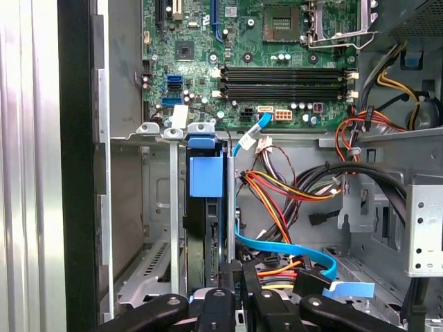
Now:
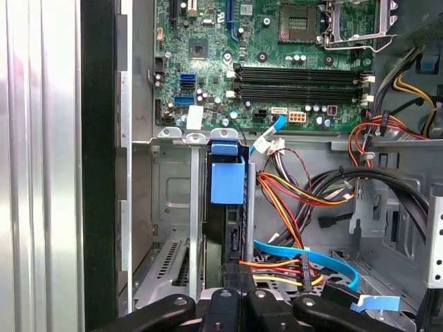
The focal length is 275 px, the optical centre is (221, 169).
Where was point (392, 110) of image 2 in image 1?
[377, 106]
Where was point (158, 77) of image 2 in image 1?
[145, 79]
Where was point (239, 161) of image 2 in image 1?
[218, 155]
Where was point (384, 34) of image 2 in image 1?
[366, 32]
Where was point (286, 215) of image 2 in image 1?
[274, 211]
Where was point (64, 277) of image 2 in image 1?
[57, 279]
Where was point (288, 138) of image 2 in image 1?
[276, 137]
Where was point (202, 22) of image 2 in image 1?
[188, 25]
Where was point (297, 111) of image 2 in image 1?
[283, 109]
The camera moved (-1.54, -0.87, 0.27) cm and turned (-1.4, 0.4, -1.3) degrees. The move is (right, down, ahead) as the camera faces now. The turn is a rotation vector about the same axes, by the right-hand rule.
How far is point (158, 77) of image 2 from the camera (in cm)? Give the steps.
Same point in image 1: (145, 79)
Lens distortion: small
With the camera's turn undone = (145, 79) rotated by (1.4, -0.4, 1.3) degrees = (144, 70)
Disparity in x = 144 − 158 = -14 px
Pixels from centre = 144 − 221 = -77 px
Depth = (focal length × move right − pixels from centre × move ahead) ÷ disparity = (275 × (-1.54) − (-77) × 0.27) ÷ (-14) = (-423.5 − (-20.79)) ÷ (-14) = -402.71 ÷ (-14) = 28.8 cm
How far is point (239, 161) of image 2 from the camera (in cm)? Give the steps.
Same point in image 1: (218, 155)
Lens distortion: small
With the camera's turn undone = (218, 155) rotated by (1.4, -0.4, 1.3) degrees = (216, 148)
Disparity in x = 216 − 239 = -23 px
Pixels from centre = 216 − 221 = -5 px
Depth = (focal length × move right − pixels from centre × move ahead) ÷ disparity = (275 × (-1.54) − (-5) × 0.27) ÷ (-23) = (-423.5 − (-1.35)) ÷ (-23) = -422.15 ÷ (-23) = 18.4 cm
